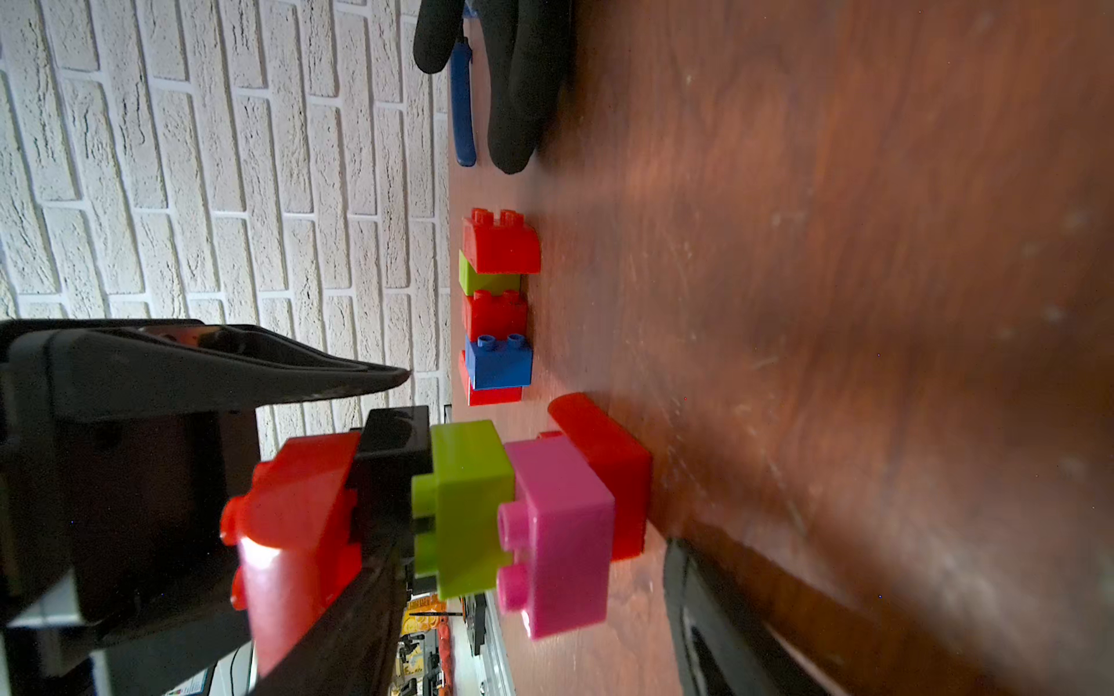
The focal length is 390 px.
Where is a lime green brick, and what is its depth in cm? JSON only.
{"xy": [462, 494], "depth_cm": 9.2}
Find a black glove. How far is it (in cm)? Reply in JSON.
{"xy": [528, 30], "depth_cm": 13.4}
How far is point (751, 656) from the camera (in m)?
0.07
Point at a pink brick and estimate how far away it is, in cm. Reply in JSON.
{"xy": [559, 518], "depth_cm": 8.3}
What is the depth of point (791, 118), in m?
0.06
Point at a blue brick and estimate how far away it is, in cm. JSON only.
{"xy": [496, 361], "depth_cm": 20.2}
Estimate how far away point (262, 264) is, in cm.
59.6
